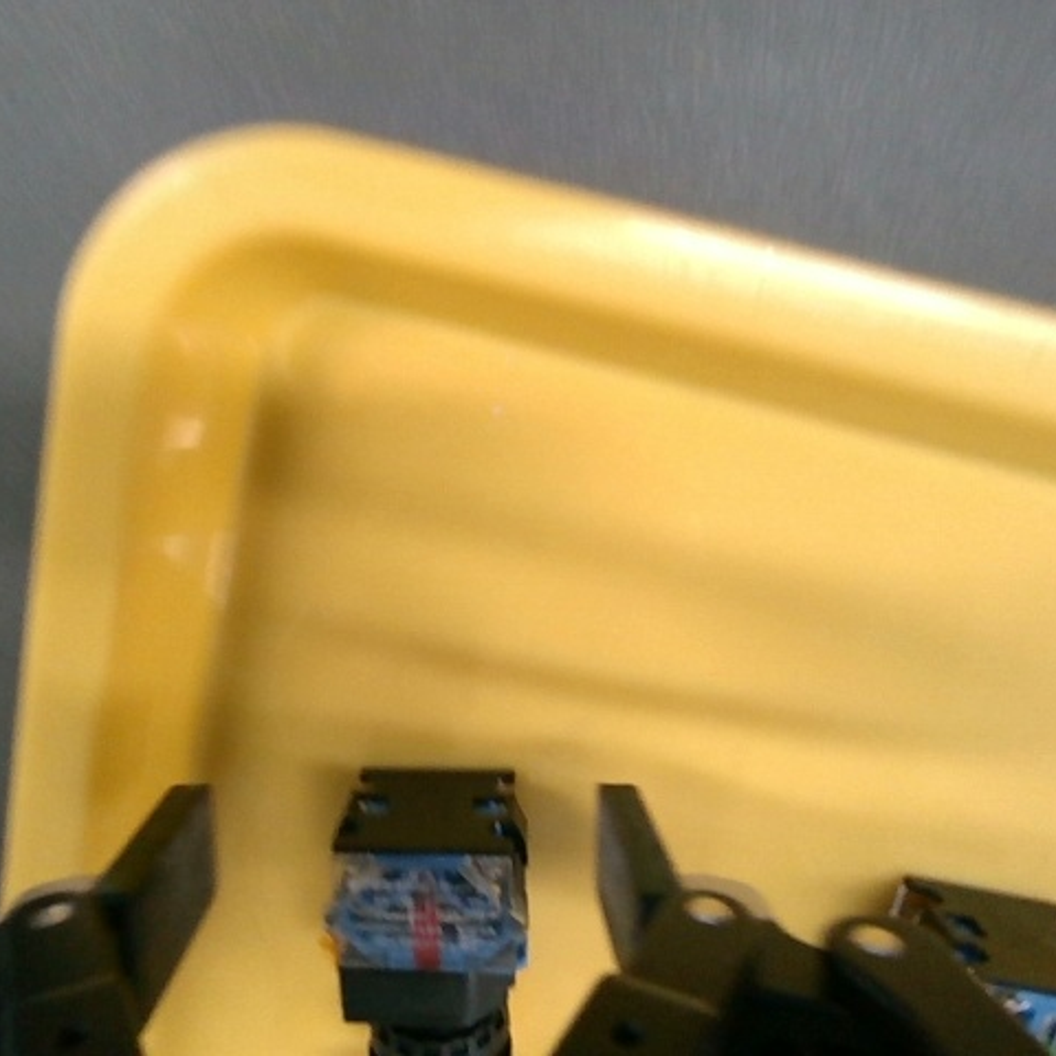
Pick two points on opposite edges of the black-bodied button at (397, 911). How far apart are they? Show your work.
Physical size ~ 3.4 cm
Edge pixels: (328, 911), (526, 911)
Size in the image = 526 - 328 = 198 px
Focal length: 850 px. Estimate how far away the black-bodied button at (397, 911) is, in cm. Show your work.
Distance = focal length * physical size / size in the image = 850 * 3.4 / 198 = 14.6 cm
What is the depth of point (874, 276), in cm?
12.7
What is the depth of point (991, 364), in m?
0.13
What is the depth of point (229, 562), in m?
0.16
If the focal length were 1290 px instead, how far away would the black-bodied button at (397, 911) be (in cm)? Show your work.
Distance = focal length * physical size / size in the image = 1290 * 3.4 / 198 = 22.2 cm
